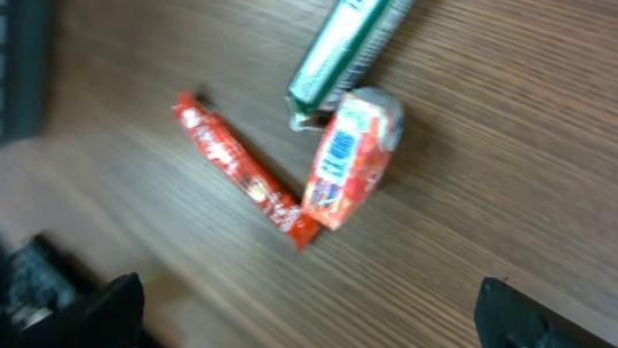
8 in forward along the gripper axis — would that still leave it short of the snack bag @ 362,134?
A: Yes
B: No
B

Please give the horizontal and the vertical move that line up the jaws with the snack bag @ 362,134.
A: right: 1 in / up: 0 in
B: left: 1 in / up: 0 in
A

